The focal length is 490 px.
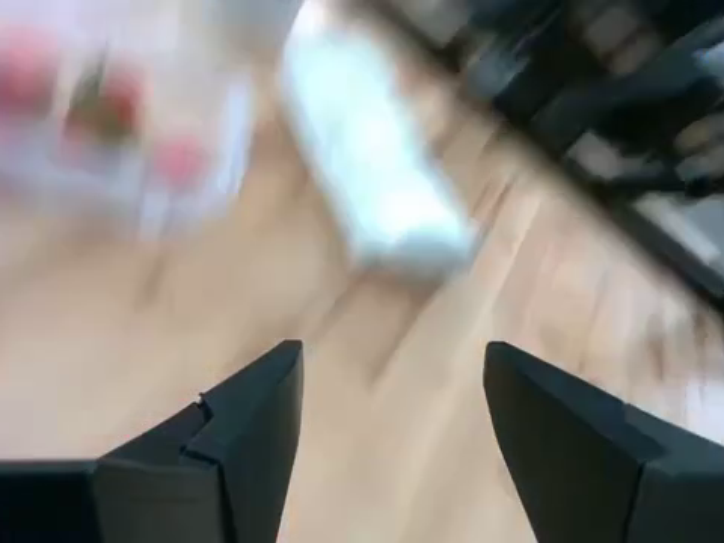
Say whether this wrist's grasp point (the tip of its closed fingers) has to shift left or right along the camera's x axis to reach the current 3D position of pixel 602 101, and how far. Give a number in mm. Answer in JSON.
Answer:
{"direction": "right", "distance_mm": 92}

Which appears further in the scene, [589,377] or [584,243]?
[584,243]

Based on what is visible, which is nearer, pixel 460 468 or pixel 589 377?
pixel 460 468

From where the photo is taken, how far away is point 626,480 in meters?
0.061

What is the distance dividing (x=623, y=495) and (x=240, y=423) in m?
0.050

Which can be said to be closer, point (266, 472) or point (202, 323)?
point (266, 472)

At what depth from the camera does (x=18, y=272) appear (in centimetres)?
22.3

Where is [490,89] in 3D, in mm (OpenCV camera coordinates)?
(158, -223, 603)

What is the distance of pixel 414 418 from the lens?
0.933ft

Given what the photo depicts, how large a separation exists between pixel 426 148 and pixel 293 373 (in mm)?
432

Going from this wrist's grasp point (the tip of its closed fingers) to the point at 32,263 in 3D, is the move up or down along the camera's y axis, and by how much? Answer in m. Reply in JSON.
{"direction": "up", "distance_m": 0.024}

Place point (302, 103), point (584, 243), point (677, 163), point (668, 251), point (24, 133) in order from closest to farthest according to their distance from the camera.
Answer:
point (677, 163)
point (24, 133)
point (302, 103)
point (584, 243)
point (668, 251)

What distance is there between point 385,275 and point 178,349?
0.490ft

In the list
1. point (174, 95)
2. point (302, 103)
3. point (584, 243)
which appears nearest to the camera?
point (174, 95)

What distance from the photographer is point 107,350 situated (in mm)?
222

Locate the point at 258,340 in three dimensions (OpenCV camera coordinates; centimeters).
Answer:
(-5.7, 3.7, 26.5)

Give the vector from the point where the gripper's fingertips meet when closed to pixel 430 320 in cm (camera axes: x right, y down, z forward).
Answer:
(4.0, 1.4, 23.3)

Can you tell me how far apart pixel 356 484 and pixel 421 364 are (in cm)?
9.5

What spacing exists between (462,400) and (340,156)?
0.192 m

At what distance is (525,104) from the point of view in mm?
583

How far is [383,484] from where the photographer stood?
250 millimetres

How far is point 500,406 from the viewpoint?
9.7 cm

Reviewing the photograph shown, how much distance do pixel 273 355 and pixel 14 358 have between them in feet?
0.552

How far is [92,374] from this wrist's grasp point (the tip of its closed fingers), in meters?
0.166

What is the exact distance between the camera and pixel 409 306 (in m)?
0.341

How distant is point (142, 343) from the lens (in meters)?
0.232

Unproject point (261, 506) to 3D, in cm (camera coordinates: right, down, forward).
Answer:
(-1.5, 3.6, 7.3)
